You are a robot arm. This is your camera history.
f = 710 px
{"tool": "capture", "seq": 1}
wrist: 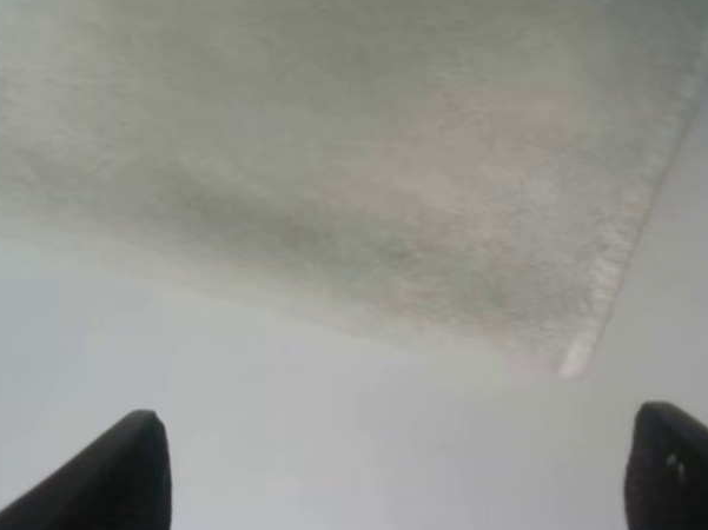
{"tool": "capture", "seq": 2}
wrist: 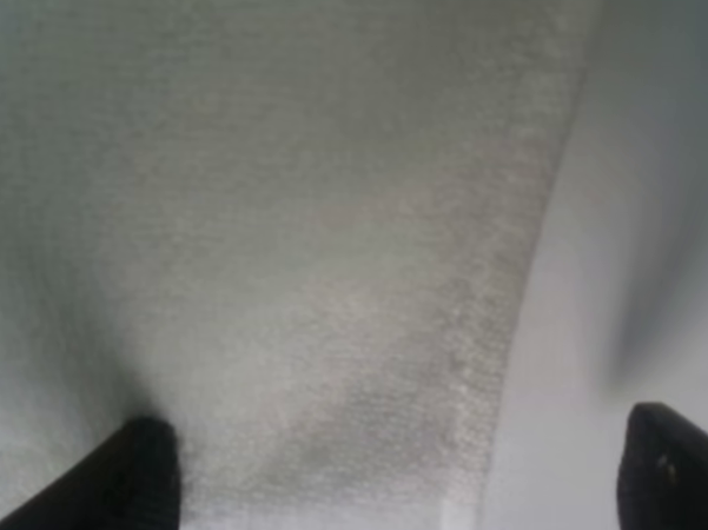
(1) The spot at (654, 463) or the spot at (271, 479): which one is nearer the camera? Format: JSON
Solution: {"value": "spot at (654, 463)"}
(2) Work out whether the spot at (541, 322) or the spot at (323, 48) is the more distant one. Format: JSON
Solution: {"value": "spot at (541, 322)"}
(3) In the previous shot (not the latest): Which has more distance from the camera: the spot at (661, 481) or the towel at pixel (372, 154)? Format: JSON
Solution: {"value": "towel at pixel (372, 154)"}
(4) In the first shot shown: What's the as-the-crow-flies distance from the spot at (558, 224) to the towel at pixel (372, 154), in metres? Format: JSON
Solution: {"value_m": 0.050}
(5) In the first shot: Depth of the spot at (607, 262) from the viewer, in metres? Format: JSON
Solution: {"value_m": 0.182}
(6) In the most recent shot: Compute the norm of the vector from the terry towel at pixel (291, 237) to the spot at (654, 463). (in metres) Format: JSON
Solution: {"value_m": 0.060}
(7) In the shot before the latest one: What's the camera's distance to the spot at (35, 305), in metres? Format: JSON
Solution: {"value_m": 0.191}
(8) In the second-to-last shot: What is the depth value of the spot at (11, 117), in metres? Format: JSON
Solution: {"value_m": 0.175}
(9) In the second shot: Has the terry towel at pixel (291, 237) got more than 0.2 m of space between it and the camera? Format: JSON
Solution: {"value": false}
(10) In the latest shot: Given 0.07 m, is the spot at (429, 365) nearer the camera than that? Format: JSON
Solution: {"value": false}
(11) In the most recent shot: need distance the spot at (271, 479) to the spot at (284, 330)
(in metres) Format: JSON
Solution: {"value_m": 0.032}
